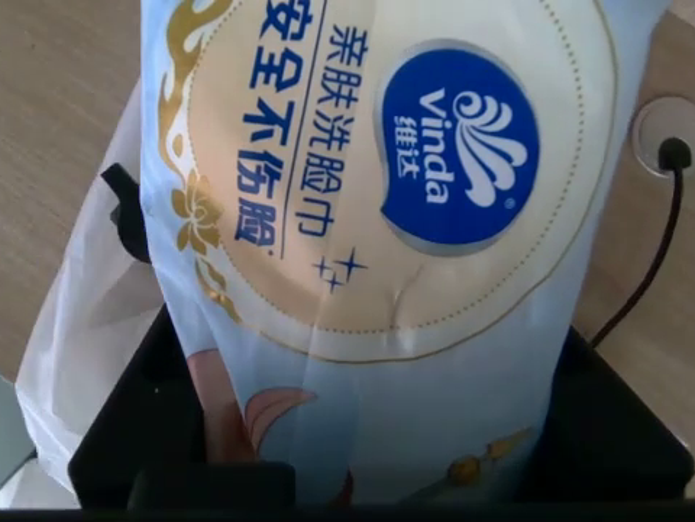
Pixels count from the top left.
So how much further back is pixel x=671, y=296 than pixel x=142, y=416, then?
11.9 inches
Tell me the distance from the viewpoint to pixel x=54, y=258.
11.8 inches
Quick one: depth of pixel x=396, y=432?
2.9 inches
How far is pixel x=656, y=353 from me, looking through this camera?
14.6 inches
